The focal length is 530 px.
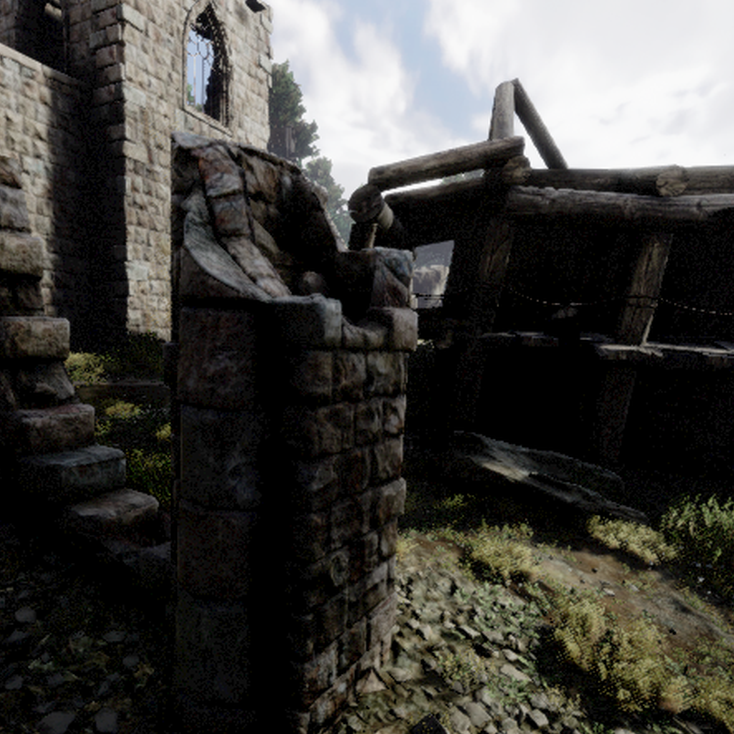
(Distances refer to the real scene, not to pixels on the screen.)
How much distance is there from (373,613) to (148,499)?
106 inches

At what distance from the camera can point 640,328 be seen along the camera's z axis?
866 centimetres

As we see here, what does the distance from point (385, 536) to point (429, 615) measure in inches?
58.9

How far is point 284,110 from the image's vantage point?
44327 millimetres

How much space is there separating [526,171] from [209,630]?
8.08 m

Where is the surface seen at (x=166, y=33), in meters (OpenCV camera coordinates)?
(-5.22, -8.46, 14.02)

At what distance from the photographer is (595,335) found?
9673 millimetres

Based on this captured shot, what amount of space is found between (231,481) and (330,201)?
54.9m

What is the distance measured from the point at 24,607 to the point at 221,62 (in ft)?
53.8

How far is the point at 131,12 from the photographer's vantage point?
12.9 meters

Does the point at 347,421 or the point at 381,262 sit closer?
the point at 347,421

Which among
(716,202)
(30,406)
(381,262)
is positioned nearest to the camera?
(381,262)

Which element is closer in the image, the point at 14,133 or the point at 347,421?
the point at 347,421

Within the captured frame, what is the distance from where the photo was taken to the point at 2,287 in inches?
229

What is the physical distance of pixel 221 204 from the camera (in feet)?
11.5

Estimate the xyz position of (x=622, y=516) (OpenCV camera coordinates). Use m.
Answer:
(3.56, 2.14, 7.67)

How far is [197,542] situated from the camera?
3.15 meters

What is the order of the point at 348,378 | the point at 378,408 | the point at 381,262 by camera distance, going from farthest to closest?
the point at 381,262 > the point at 378,408 > the point at 348,378

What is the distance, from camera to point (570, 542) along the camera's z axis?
700cm

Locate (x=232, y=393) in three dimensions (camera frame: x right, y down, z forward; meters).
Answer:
(-0.81, 0.17, 3.10)

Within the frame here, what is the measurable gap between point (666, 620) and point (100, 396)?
9684mm

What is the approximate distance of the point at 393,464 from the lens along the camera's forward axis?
4120mm

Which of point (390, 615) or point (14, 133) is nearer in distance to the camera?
point (390, 615)
